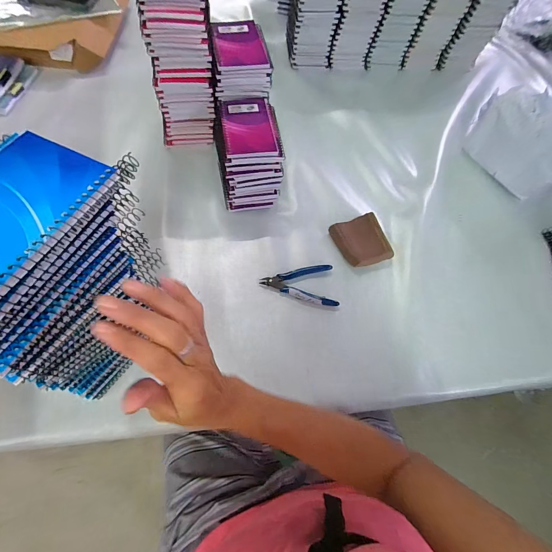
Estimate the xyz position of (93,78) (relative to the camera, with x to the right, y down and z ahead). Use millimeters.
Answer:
(-416, -448, 700)

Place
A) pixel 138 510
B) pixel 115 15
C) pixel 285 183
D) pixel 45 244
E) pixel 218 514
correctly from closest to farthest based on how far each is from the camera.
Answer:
pixel 45 244
pixel 218 514
pixel 285 183
pixel 115 15
pixel 138 510

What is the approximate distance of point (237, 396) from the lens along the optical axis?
0.30m

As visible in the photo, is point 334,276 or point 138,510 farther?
point 138,510

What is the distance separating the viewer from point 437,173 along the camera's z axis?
669 mm

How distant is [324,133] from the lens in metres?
0.70

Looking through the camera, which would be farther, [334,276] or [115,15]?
[115,15]

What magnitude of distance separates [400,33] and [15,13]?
35.41 inches

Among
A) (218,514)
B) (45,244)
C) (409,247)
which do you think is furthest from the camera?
(409,247)

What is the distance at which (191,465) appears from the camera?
21.33 inches

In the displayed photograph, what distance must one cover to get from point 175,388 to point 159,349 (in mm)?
36

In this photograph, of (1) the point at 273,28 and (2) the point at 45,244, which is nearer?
(2) the point at 45,244

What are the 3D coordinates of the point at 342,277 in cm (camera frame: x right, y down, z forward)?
(10.8, 0.3, 52.6)

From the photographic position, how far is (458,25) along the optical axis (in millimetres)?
765

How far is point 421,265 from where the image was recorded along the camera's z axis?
0.55 metres

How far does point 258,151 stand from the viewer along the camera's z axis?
19.32 inches

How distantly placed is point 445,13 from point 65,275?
3.147 ft

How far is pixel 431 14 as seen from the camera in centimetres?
73.1

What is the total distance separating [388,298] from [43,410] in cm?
50.3

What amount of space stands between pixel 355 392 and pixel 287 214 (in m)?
0.32

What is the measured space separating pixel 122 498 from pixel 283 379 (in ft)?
3.43

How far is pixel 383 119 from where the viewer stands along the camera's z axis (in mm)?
723

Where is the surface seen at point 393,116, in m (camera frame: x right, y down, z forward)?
(0.266, -0.363, 0.729)
